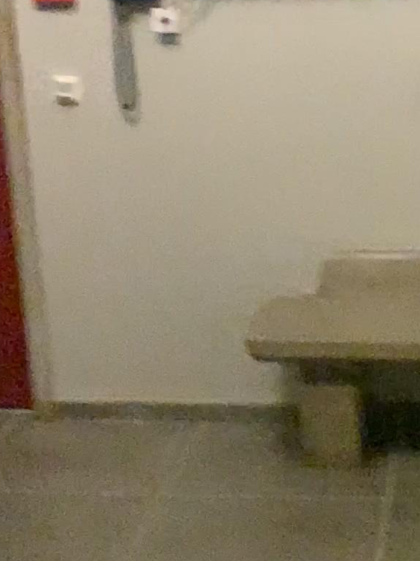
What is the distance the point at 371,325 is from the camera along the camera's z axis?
3473mm

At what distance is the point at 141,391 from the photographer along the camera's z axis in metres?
4.15

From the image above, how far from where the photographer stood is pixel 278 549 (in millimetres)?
3077

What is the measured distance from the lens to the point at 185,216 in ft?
13.0

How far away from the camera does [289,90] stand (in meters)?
3.78

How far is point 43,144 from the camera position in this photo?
3997 millimetres

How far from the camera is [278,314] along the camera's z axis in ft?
12.0

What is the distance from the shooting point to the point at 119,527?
327 centimetres
